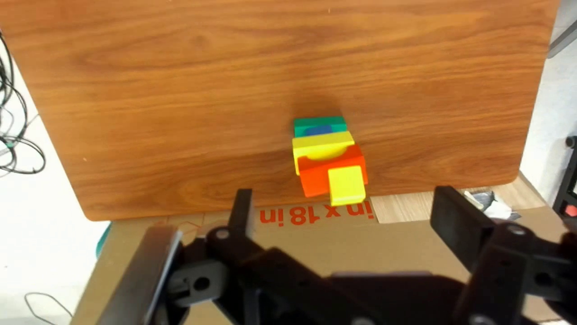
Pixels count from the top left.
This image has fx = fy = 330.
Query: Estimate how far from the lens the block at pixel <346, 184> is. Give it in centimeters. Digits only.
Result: 31
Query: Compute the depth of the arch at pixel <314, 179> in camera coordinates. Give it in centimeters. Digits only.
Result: 32
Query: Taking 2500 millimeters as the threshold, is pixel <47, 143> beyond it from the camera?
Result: Nope
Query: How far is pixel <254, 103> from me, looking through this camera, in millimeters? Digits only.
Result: 395
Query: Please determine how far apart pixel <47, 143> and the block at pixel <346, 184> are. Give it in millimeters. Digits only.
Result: 1398
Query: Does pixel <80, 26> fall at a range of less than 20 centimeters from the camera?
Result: Nope
